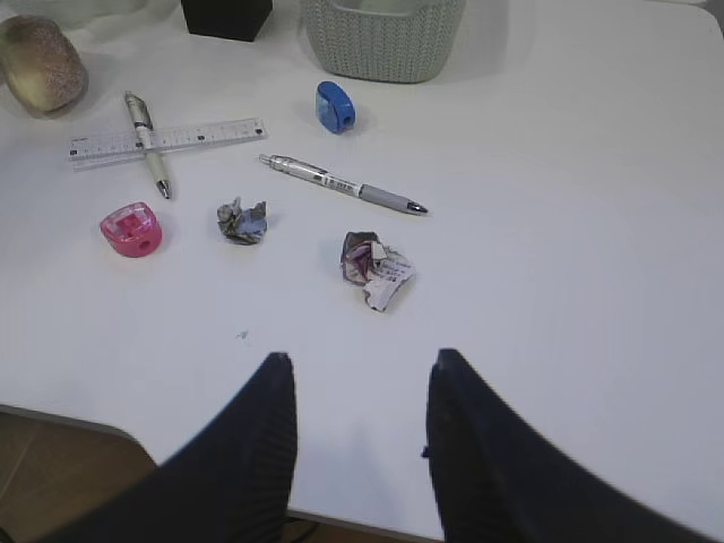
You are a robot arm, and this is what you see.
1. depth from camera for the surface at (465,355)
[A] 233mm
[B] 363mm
[B]
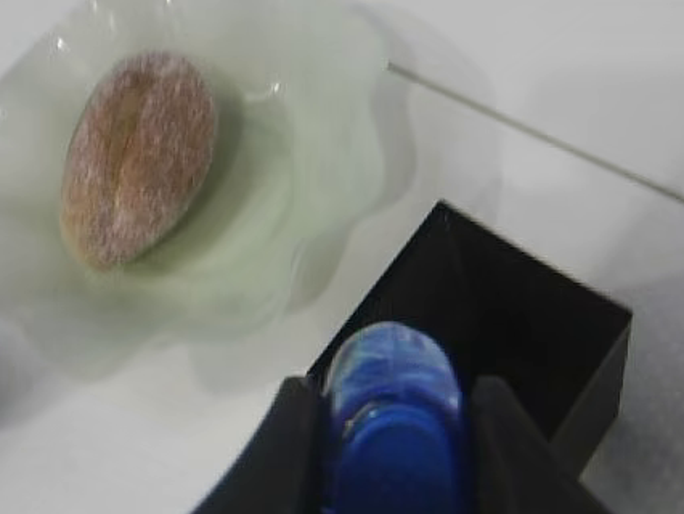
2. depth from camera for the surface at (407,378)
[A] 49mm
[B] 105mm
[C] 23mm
[B]
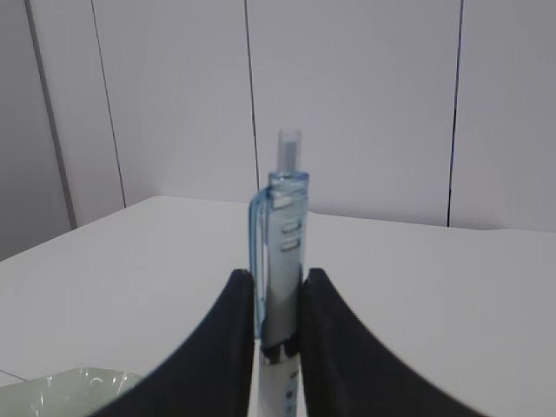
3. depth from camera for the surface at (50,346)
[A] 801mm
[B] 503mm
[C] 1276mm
[B]
